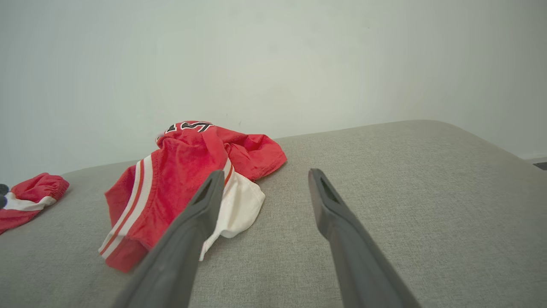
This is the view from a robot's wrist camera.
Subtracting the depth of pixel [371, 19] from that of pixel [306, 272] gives -12.2 inches.
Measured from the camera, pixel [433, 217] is 8.6 inches away.
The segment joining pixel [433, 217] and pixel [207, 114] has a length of 24.0 inches.
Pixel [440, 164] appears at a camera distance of 11.5 inches.
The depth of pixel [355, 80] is 22.6 inches.
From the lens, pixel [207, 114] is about 25.2 inches away.
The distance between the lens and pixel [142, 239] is 7.9 inches.
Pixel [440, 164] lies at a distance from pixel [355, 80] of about 14.6 inches.
